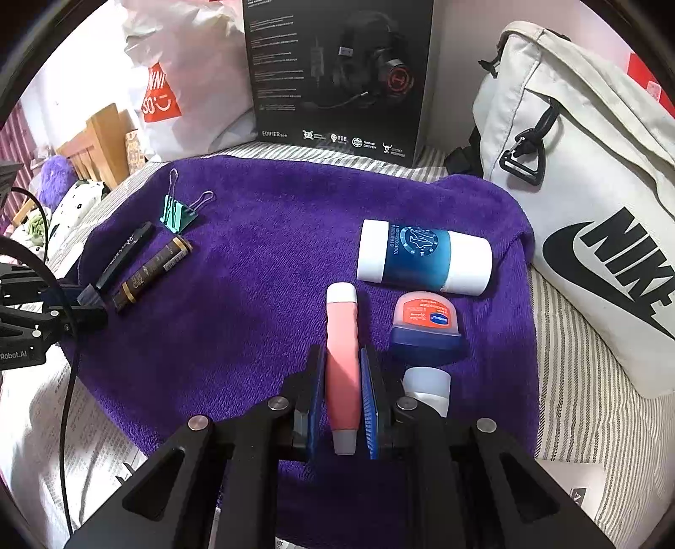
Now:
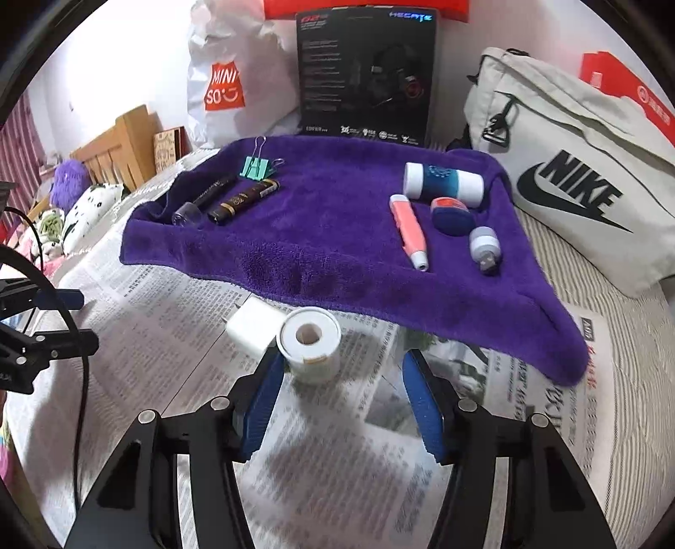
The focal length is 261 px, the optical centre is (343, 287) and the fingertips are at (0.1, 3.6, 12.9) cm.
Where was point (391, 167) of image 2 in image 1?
[349, 211]
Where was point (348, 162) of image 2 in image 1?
[290, 199]
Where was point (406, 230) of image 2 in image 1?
[331, 381]
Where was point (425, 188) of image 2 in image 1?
[388, 273]
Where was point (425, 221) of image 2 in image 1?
[375, 347]
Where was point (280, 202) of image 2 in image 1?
[185, 285]
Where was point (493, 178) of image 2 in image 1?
[509, 243]
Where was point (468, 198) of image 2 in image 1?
[462, 286]
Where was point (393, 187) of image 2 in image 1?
[344, 257]
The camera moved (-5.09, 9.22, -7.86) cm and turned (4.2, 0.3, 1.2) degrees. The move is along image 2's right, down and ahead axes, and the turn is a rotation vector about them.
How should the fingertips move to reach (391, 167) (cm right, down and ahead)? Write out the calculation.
Match in image 1: (349, 211)
Lens distortion: too large to triangulate
Depth by eye ~ 26.9 cm
Right of the camera ~ 5.4 cm
Down from the camera ~ -13.5 cm
Offset = (right, down, depth) - fingertips = (5.4, -13.5, 26.9) - (0.1, 3.6, 12.9) = (5.3, -17.1, 14.0) cm
Between the fingers? no
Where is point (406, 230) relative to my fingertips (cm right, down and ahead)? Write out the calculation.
Match in image 1: (331, 381)
Lens distortion: small
With the camera's turn undone = (331, 381) rotated by (-4.2, -0.3, -1.2) degrees = (331, 404)
Parallax in y = 404 - 230 = 174 px
Pixels from centre = 404 - 287 = 117 px
Depth = (focal length * move down - pixels from centre * move ahead) / parallax = (261 * 9.22 - 117 * (-7.86)) / 174 = (2406.42 - (-919.62)) / 174 = 3326.04 / 174 = 19.1 cm
Right of the camera ~ 4.8 cm
Down from the camera ~ -4.3 cm
Offset = (right, down, depth) - fingertips = (4.8, -4.3, 19.1) - (0.1, 3.6, 12.9) = (4.7, -7.9, 6.2) cm
Between the fingers? no
